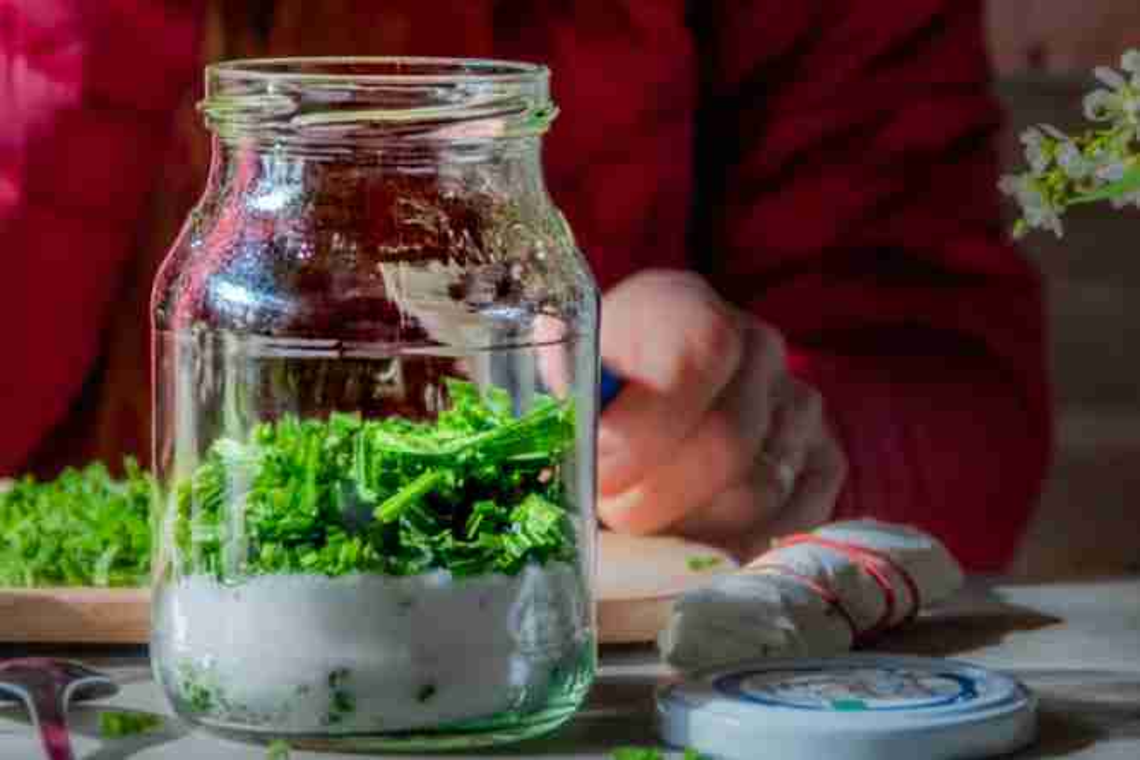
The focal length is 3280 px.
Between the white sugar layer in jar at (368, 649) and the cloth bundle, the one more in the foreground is the white sugar layer in jar.
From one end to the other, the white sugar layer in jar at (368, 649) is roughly 4 inches.
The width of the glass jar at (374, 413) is 4 inches.
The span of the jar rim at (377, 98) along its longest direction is 3 inches.
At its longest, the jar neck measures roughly 3 inches.
